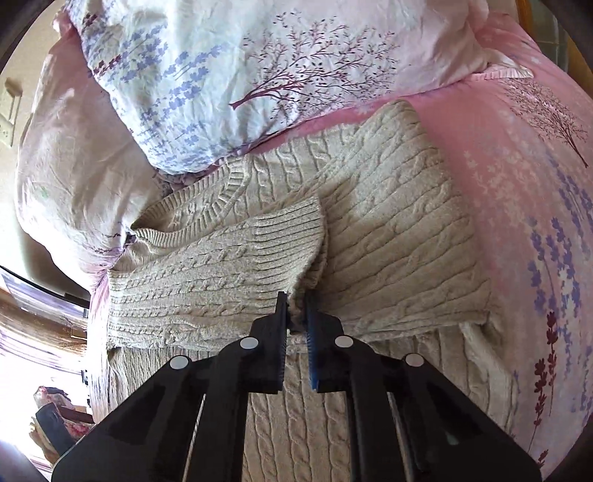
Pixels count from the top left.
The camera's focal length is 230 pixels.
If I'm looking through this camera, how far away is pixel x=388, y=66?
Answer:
12.3cm.
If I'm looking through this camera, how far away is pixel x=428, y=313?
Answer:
8.6cm.
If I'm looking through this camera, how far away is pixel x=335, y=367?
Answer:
7.0cm.
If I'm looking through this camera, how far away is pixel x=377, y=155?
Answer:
12.8cm.
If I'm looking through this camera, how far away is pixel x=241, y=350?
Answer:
7.4cm.
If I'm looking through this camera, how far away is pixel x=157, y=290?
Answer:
20.7cm.
